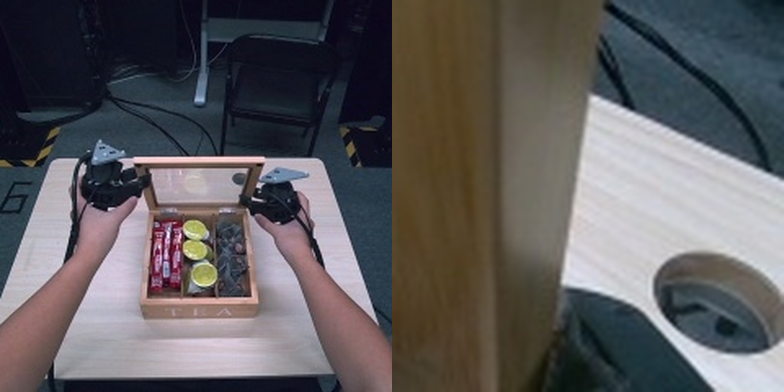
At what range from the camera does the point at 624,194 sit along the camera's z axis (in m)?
0.368

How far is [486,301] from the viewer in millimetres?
71

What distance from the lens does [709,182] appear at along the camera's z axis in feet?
1.268

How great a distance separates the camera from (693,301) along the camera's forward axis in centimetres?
33.8

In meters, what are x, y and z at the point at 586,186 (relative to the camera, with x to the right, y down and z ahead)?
(-0.002, -0.004, 0.365)

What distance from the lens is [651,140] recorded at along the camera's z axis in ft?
1.315

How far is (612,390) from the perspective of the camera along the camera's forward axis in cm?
8.1

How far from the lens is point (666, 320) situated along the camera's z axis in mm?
320

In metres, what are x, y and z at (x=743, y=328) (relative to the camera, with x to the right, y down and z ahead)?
(0.056, 0.050, 0.333)

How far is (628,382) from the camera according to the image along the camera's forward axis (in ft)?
0.265

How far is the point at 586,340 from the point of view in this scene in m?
0.089
